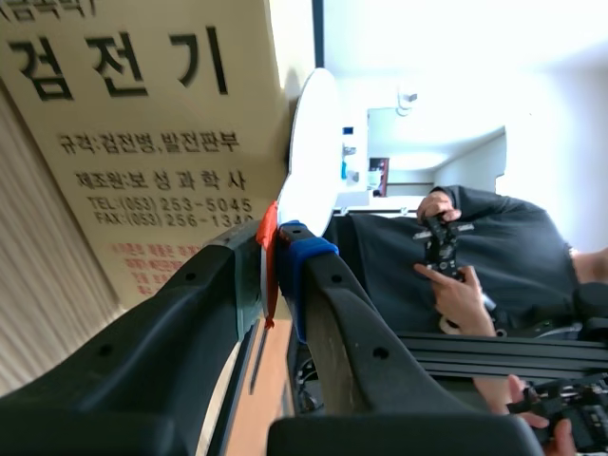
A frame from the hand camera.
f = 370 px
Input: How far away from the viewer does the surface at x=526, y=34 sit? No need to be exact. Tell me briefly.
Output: The surface at x=526, y=34 sits about 1.9 meters away.
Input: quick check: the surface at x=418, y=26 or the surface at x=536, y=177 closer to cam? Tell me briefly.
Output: The surface at x=418, y=26 is the nearer one.
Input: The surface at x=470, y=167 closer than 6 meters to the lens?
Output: Yes.
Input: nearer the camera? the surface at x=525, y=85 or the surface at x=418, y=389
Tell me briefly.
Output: Looks like the surface at x=418, y=389.
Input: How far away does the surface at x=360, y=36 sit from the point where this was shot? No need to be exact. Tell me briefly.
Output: Somewhere near 2.0 meters.
